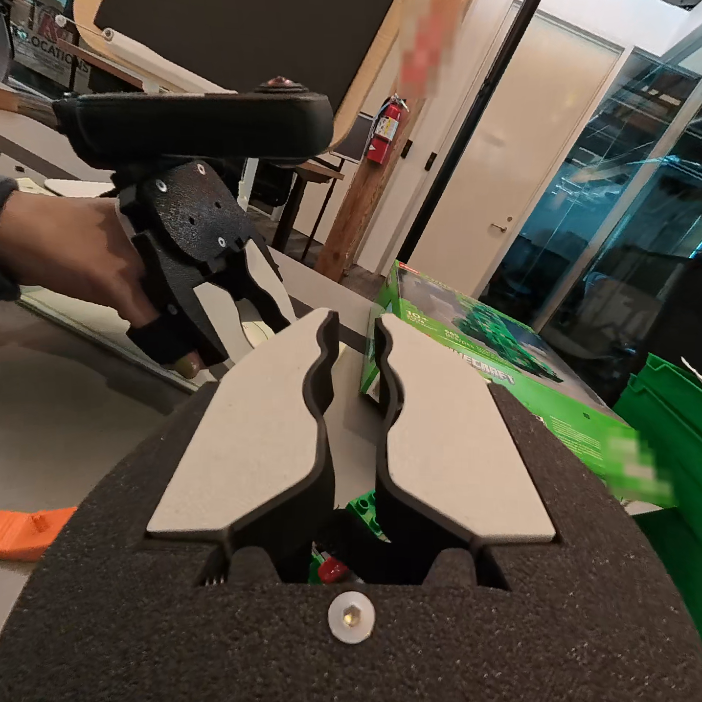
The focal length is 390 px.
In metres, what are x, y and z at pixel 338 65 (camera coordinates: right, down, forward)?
(-0.012, -0.292, 0.399)

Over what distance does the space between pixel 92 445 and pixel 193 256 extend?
0.10m

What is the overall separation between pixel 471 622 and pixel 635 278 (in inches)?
179.20

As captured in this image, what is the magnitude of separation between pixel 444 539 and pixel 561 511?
20mm

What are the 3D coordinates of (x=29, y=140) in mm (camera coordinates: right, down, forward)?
(-449, -296, 554)

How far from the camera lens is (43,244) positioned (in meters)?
0.19

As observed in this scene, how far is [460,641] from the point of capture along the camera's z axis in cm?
4.8

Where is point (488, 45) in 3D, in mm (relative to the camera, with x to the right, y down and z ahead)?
(1105, -2430, 3076)

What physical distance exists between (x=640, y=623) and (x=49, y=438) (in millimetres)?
222

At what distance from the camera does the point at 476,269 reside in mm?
3723

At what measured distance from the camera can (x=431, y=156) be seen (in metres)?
3.40

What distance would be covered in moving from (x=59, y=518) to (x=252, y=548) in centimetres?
13.2

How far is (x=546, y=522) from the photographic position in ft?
0.21

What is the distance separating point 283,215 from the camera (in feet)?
6.70

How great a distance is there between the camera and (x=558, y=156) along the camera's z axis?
3246mm

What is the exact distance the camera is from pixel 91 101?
0.568ft

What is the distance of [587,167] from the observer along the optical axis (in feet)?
10.67

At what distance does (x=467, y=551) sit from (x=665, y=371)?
0.40 metres
